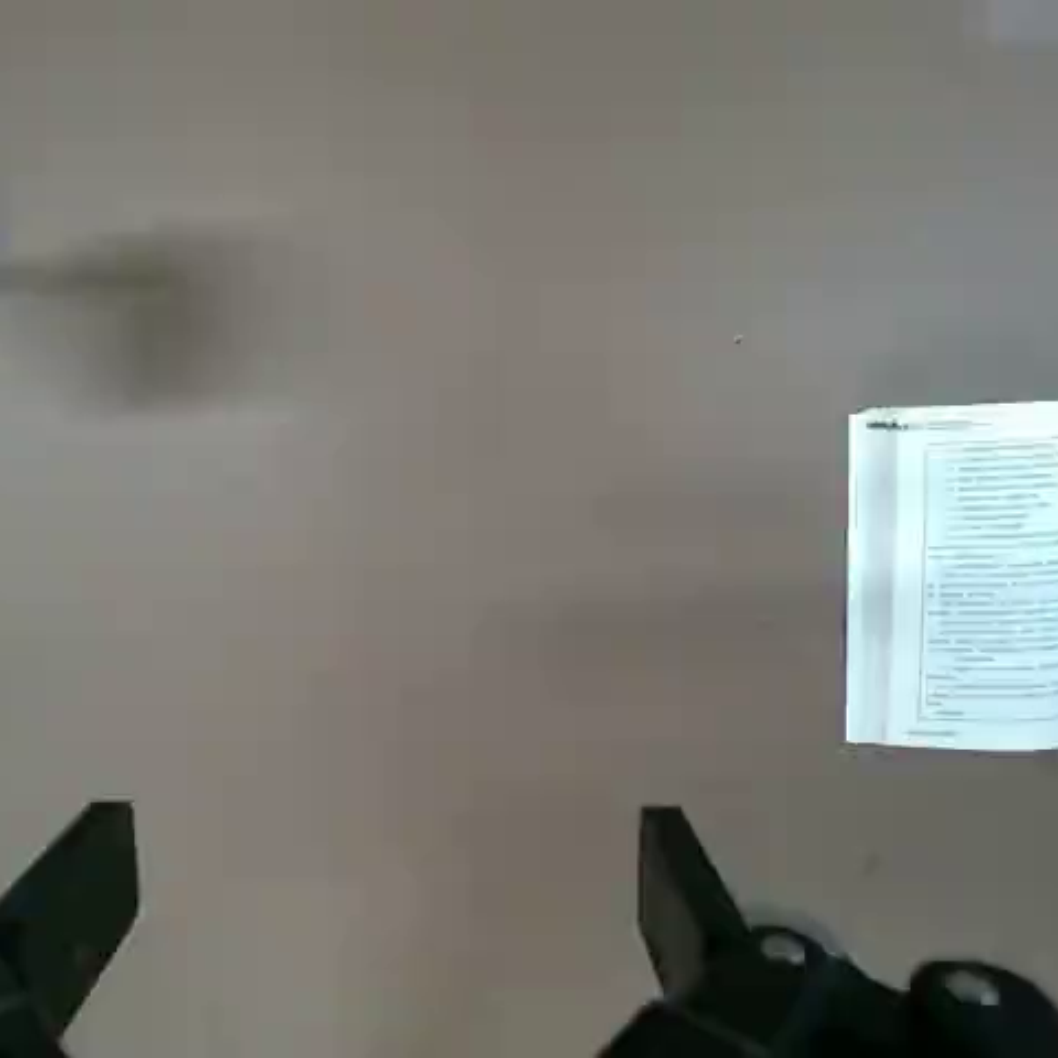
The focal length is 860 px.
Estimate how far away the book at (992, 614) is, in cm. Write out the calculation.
Actual span ~ 23.7 cm
Endpoints: (992, 406), (992, 748)
Apparent span = 748 - 406 = 342 px
Distance from the camera = focal length * actual span / apparent span = 860 * 23.7 / 342 = 59.6 cm
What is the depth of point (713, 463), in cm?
59.6
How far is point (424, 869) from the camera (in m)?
0.632
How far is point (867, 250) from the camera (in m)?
0.578
